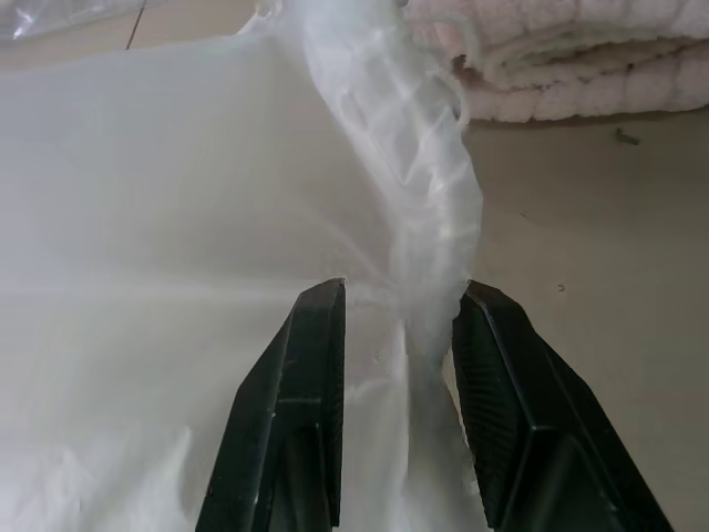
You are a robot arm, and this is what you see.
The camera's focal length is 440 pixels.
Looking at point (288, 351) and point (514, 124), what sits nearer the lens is point (288, 351).
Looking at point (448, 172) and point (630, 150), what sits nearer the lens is point (448, 172).
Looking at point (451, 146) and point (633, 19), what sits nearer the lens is point (451, 146).
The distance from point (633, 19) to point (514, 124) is 0.046 m.
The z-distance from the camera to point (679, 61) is 0.135 m.
